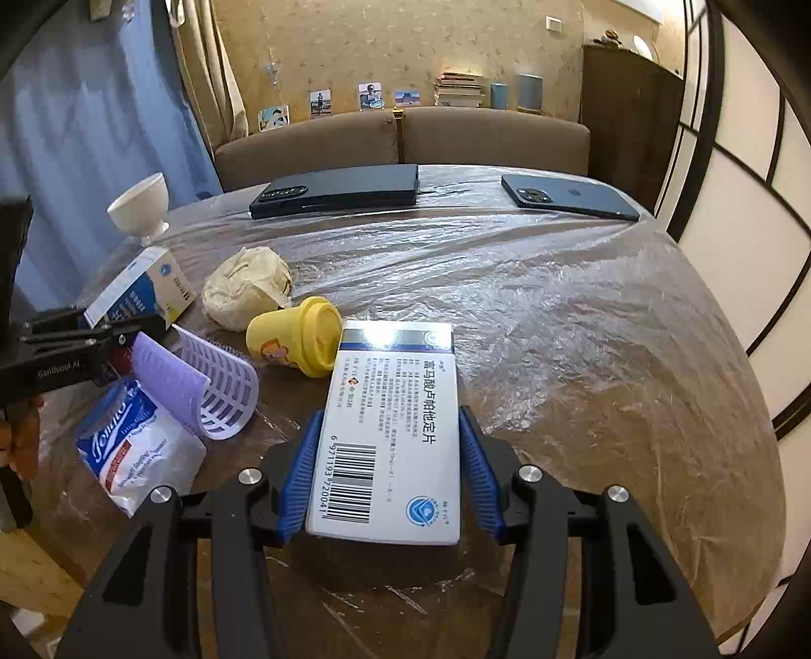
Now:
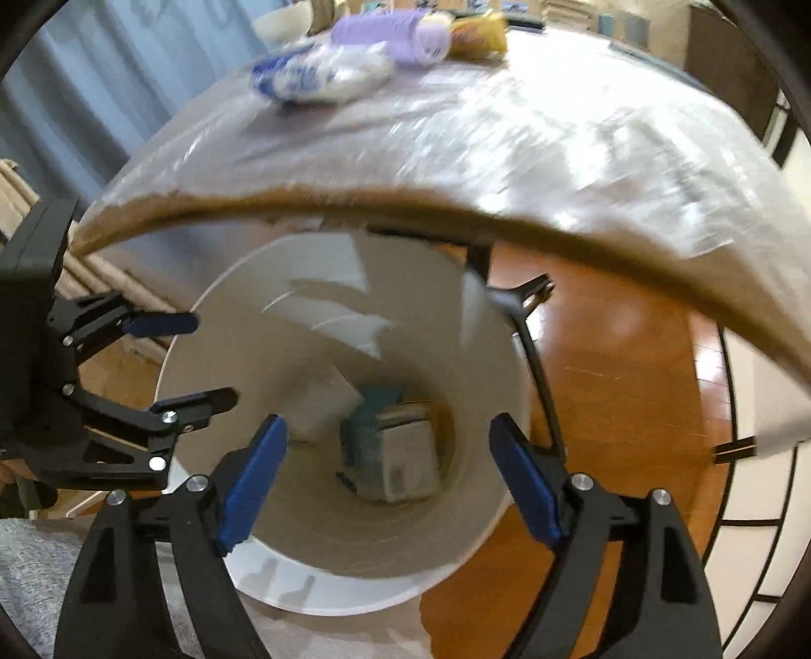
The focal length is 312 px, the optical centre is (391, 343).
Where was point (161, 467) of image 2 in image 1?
moved
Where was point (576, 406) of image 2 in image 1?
hidden
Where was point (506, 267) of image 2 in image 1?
hidden
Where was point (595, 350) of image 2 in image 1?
hidden
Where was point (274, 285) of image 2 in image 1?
hidden
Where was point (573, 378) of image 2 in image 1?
hidden
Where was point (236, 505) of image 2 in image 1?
on the gripper
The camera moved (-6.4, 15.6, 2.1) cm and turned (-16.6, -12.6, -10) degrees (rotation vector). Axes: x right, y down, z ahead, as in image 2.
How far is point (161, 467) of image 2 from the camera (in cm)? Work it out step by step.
Match in image 1: it moved, so can't triangulate
Depth by eye ≈ 9.0 cm
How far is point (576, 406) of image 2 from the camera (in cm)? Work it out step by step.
Match in image 1: hidden, so can't triangulate
Depth by eye ≈ 82.3 cm
